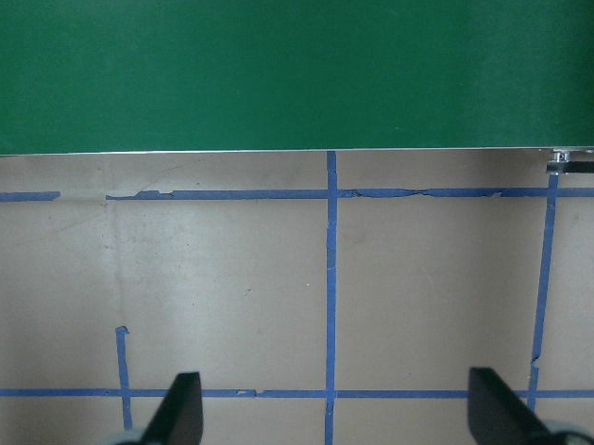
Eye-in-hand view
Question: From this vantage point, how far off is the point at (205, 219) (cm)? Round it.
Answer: 49 centimeters

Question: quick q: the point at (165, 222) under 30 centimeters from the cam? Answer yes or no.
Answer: no

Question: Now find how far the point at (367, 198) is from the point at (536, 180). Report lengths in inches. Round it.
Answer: 7 inches

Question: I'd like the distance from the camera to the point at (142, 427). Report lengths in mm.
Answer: 542 millimeters

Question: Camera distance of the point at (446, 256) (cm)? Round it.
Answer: 49 centimeters

